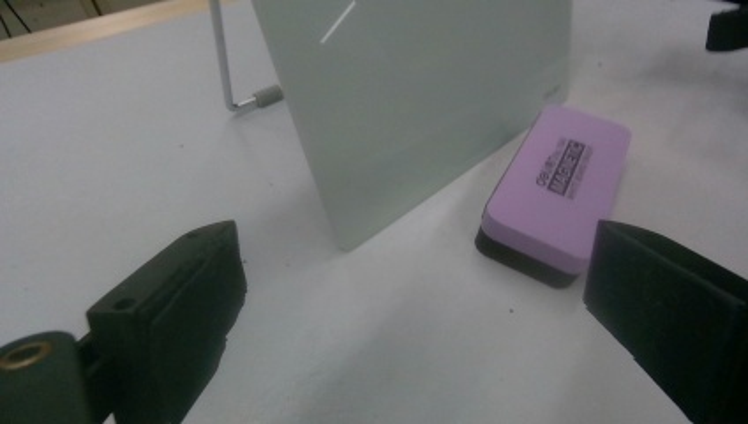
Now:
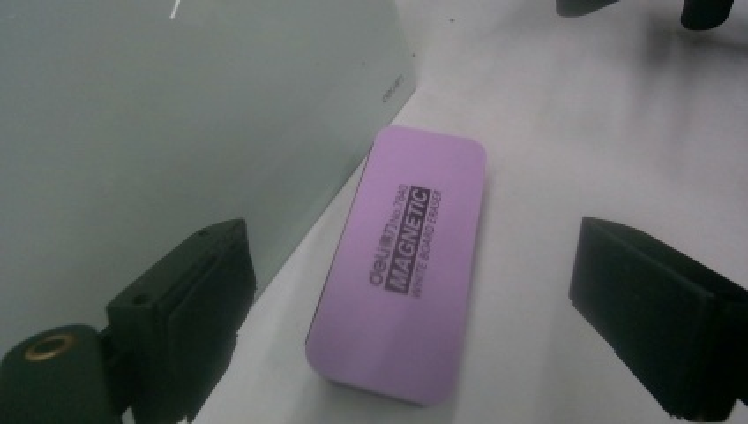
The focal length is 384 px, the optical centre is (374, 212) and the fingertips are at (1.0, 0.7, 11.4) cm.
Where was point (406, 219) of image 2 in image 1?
[565, 156]
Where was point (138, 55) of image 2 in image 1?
out of view
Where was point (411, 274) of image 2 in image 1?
[568, 186]
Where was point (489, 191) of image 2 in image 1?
[624, 173]
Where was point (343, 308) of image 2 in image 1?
[516, 191]
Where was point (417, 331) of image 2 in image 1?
[570, 217]
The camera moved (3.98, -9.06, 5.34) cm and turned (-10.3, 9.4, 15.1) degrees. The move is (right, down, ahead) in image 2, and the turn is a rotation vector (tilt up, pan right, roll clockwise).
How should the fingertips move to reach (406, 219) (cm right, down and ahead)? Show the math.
In image 1: (565, 156)
Lens distortion: small
Corrected for the turn = (565, 156) rotated by (10.3, -9.4, -15.1) degrees = (471, 49)
Parallax in y = 49 - 219 = -170 px
Pixels from centre = 49 - 212 = -163 px
Depth = (focal length * move down - pixels from centre * move ahead) / parallax = (384 * (-9.06) - (-163) * 5.34) / (-170) = (-3479.04 - (-870.42)) / (-170) = -2608.62 / (-170) = 15.3 cm
Right of the camera = (x - centre x) * depth / focal length = (406 - 374) * 15.3 / 384 = 1.3 cm
Down from the camera = (y - centre y) * depth / focal length = (219 - 212) * 15.3 / 384 = 0.3 cm
Offset = (right, down, depth) - fingertips = (1.3, 0.3, 15.3) - (1.0, 0.7, 11.4) = (0.3, -0.4, 3.9) cm
Would the fingertips close on that exact spot? no
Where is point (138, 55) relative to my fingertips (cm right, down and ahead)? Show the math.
In image 1: out of view, so can't triangulate
Depth by eye: about 10.7 cm
Right of the camera = (x - centre x) * depth / focal length = (138 - 374) * 10.7 / 384 = -6.6 cm
Down from the camera = (y - centre y) * depth / focal length = (55 - 212) * 10.7 / 384 = -4.4 cm
Offset = (right, down, depth) - fingertips = (-6.6, -4.4, 10.7) - (1.0, 0.7, 11.4) = (-7.6, -5.1, -0.7) cm
Would the fingertips close on that exact spot? no
